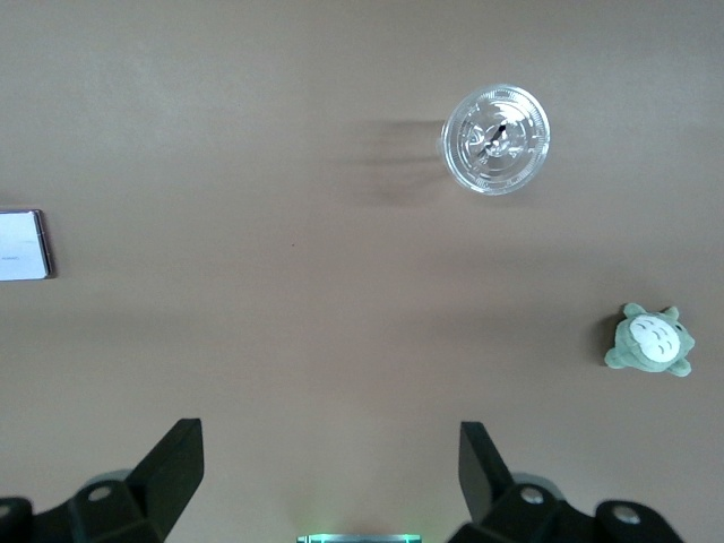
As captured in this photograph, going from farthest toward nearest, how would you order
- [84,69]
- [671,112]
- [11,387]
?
[11,387]
[671,112]
[84,69]

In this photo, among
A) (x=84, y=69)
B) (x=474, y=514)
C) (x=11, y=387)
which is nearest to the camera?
(x=474, y=514)

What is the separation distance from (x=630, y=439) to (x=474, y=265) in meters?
0.38

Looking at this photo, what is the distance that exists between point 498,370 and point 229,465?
421mm

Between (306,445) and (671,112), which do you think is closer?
(671,112)

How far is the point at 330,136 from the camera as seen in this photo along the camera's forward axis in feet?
1.75

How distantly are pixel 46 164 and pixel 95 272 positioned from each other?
0.464ft

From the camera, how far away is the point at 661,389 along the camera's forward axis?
0.64 m

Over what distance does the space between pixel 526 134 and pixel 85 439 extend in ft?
2.31

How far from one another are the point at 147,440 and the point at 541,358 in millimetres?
581

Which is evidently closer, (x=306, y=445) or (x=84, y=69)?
(x=84, y=69)

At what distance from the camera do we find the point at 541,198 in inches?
22.06

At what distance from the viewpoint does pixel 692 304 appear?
606mm

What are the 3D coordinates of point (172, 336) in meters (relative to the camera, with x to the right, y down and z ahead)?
(-0.262, 0.086, 0.593)

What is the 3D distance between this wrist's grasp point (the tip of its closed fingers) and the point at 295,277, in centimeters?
42.4

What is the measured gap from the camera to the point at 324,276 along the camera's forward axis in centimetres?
57.8

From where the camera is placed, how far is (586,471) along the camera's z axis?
0.67 meters

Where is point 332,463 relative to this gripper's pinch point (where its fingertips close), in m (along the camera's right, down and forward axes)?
(-0.038, 0.225, 0.490)

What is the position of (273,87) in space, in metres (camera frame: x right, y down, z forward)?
(-0.108, -0.220, 0.516)

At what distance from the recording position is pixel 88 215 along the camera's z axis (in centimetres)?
54.7

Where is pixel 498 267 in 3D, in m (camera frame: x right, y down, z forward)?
(0.178, -0.008, 0.583)

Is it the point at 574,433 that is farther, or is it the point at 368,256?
the point at 574,433

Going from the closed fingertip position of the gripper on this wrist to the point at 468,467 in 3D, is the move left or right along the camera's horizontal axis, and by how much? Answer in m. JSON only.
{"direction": "right", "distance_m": 0.043}

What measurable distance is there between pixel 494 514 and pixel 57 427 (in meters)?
0.72

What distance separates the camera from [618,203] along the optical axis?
56.5 cm

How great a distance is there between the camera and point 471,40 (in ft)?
1.67

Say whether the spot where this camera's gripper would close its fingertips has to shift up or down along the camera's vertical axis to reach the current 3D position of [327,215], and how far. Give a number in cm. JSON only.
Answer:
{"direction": "up", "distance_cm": 13.3}
